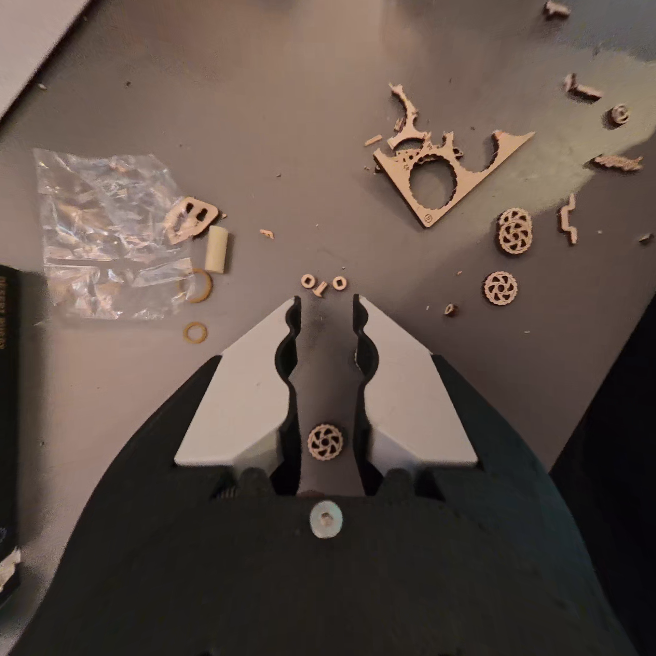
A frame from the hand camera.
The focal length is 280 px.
Prompt: Give me the depth of the surface at x=513, y=611. Give it in mm. Number only.
Response: 39

Prompt: Next, the distance between the surface at x=513, y=611 and the surface at x=115, y=565. Give it in mm. Number only.
Response: 63

Prompt: what depth is the surface at x=479, y=444 at
Give it in mm. Number only.
Response: 66

